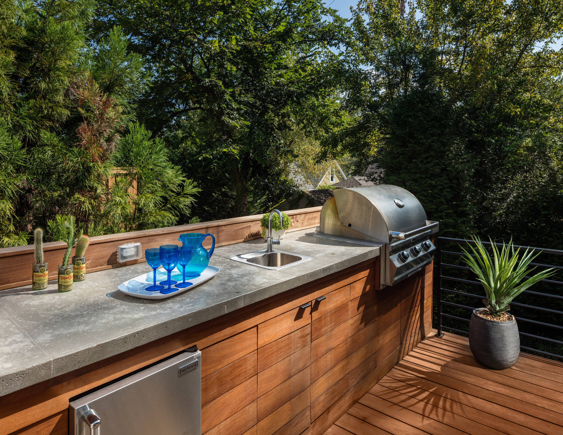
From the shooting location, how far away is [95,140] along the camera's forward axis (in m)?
2.37

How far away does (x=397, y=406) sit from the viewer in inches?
83.4

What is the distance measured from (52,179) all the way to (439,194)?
778cm

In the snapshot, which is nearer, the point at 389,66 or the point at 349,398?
the point at 349,398

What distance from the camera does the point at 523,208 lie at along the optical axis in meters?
7.66

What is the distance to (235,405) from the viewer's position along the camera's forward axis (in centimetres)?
138

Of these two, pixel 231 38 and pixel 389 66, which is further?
pixel 389 66

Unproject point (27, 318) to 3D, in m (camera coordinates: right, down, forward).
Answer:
(-0.83, 0.33, 1.12)

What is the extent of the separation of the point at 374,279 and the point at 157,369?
1548mm

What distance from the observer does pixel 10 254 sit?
1.41m

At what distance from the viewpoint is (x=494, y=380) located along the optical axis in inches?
90.9

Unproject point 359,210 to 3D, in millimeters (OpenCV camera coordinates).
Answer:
(557, -52, 2420)

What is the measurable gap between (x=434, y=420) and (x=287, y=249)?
1.32 meters

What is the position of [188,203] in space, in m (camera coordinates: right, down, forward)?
(-0.78, -0.12, 2.86)

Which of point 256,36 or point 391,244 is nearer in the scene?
point 391,244

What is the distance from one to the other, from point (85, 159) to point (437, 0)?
9497 mm

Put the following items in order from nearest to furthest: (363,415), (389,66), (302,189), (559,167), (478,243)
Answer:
(363,415) < (478,243) < (559,167) < (389,66) < (302,189)

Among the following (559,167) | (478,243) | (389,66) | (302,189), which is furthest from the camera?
(302,189)

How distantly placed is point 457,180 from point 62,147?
8.04m

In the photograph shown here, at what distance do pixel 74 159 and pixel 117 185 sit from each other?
311 mm

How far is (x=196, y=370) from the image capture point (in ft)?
3.88

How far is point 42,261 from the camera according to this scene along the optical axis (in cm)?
142

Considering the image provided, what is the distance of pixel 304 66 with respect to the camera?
9.23m
